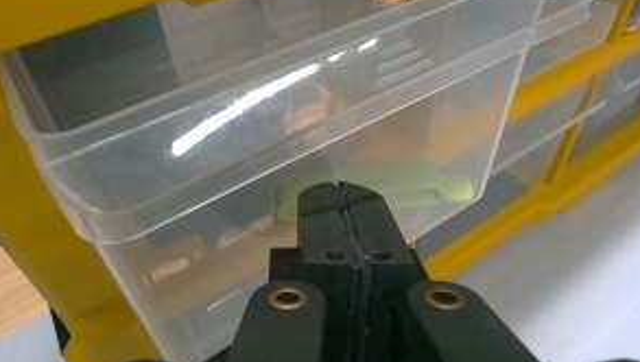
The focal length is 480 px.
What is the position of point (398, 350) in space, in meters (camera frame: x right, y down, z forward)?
(0.013, 0.029, 0.081)

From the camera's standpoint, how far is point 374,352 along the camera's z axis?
0.084 meters

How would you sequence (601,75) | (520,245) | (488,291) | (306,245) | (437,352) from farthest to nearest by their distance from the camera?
(520,245) > (488,291) > (601,75) > (306,245) > (437,352)

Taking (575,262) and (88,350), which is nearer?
(88,350)

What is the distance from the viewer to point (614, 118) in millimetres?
318

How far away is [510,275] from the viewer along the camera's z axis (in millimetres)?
284

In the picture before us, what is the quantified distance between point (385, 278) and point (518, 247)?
9.60 inches

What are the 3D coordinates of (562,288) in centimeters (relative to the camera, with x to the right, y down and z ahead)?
(13.8, 6.2, 27.7)

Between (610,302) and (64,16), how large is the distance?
0.296 meters

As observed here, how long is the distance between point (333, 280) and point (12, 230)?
0.069 meters

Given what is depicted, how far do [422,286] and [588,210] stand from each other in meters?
0.287

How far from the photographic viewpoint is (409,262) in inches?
3.31

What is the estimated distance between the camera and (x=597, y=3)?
0.219 metres

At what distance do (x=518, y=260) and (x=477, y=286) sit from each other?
0.112 ft

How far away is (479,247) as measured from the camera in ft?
0.907

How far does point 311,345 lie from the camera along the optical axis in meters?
0.064

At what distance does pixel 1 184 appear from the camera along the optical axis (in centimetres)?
8.9

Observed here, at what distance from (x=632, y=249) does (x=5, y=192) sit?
326 millimetres

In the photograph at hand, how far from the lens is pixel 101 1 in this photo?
86mm

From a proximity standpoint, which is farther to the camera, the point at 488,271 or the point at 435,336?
the point at 488,271

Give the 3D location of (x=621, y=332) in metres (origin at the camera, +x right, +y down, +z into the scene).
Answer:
(0.159, 0.081, 0.258)

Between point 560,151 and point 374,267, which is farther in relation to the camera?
point 560,151

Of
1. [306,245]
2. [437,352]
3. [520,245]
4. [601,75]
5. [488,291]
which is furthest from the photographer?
[520,245]
